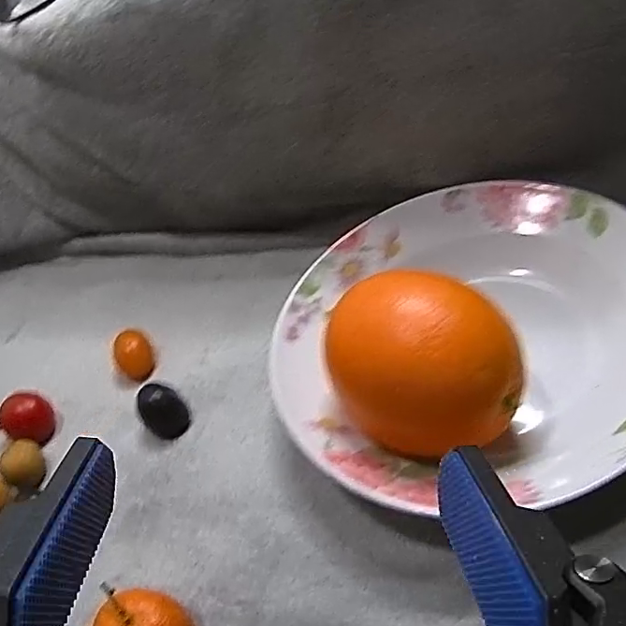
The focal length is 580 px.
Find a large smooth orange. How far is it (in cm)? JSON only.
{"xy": [420, 356], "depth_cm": 17.6}
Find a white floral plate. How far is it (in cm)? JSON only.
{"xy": [603, 305], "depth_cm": 22.0}
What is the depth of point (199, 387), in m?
0.291
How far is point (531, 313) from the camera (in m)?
0.240
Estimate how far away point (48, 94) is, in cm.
33.9
